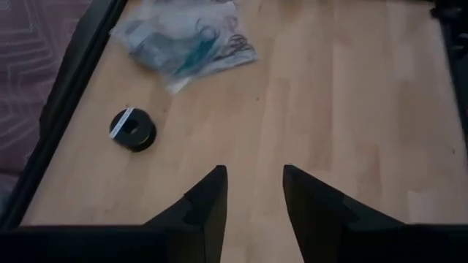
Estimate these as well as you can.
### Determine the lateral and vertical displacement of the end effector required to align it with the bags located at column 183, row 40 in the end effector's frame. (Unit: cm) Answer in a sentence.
The sideways and vertical offset from the gripper's axis to the bags located at column 183, row 40 is 11.6 cm left and 7.0 cm up.

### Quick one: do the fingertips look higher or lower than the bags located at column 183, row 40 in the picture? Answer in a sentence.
The fingertips are lower in the picture.

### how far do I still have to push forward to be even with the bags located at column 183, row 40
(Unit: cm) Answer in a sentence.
The bags lie ahead of the gripper tips, along the gripper axis, by 40.6 cm.

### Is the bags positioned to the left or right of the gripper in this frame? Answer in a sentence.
With the gripper as reference, the bags sit to the left.

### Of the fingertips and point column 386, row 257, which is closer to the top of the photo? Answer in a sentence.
The fingertips are nearer the top of the photo than point column 386, row 257.

